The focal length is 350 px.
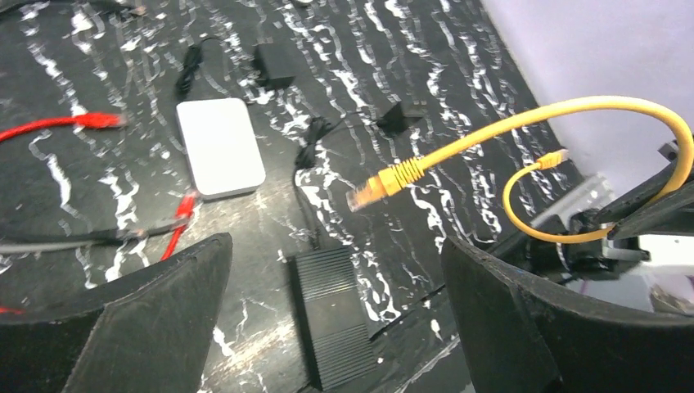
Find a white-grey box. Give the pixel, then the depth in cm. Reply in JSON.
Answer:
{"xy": [219, 147], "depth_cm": 37.4}

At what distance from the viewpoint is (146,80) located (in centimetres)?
38.2

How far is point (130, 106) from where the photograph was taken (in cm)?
36.8

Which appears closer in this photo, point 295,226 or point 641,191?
point 641,191

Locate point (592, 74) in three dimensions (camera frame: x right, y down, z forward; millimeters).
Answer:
(464, -232, 645)

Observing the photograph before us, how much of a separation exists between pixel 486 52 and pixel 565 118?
219 millimetres

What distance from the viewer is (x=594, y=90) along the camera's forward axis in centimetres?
65.2

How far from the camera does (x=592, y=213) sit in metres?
0.465

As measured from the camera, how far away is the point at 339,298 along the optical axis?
0.383 metres

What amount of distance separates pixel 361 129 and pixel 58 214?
0.350 m

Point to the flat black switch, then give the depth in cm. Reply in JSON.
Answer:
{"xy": [331, 315], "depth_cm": 37.6}

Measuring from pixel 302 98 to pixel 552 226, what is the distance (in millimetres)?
454

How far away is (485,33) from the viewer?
2.215 ft

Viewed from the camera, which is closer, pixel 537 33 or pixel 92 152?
pixel 92 152

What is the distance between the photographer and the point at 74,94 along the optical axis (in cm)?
34.9

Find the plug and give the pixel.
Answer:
(364, 195)

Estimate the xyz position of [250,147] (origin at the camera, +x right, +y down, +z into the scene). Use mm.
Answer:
(-100, -57, 389)

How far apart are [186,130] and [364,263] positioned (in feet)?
0.825

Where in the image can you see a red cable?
(90, 121)

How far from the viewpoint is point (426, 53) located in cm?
58.7
